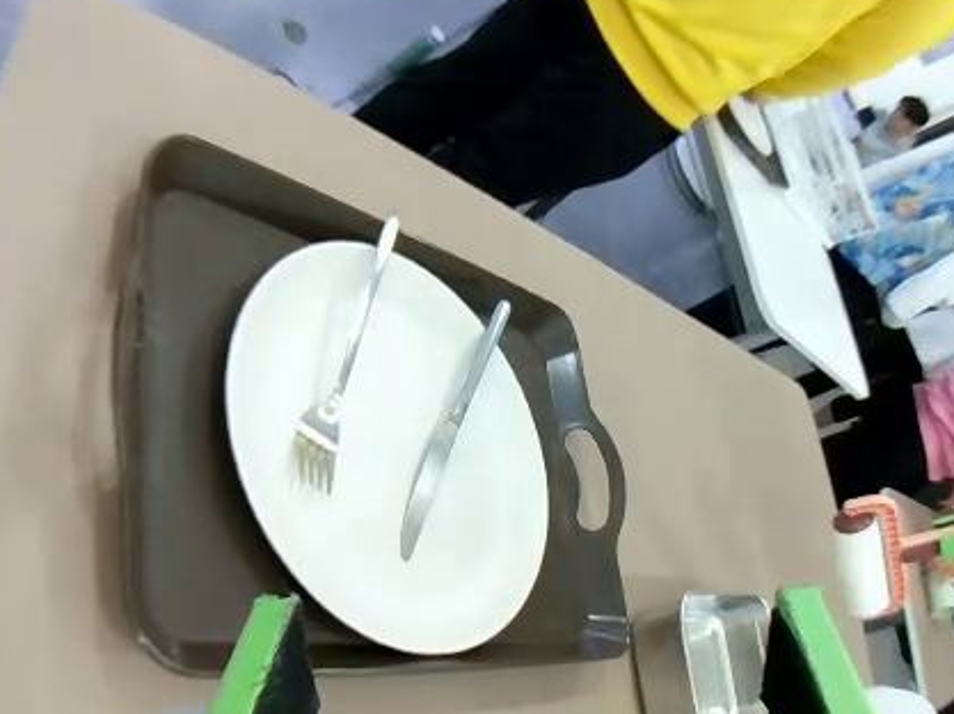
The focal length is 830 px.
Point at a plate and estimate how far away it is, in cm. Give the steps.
Position in the image: (444, 600)
Edges: (290, 257), (482, 642)
Size in pixels = √((482 − 290)² + (642 − 257)²) = 430 px
True size ≈ 25.2 cm
Distance = focal length × true size ÷ size in pixels = 830 × 25.2 ÷ 430 = 48.6 cm
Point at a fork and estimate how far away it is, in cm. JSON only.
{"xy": [316, 433], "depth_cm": 45.0}
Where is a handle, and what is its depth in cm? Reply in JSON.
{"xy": [387, 232], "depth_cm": 51.3}
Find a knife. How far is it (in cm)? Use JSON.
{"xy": [440, 445], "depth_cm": 52.3}
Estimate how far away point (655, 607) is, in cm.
69.1
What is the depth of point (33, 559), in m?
0.310
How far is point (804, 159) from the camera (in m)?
1.880
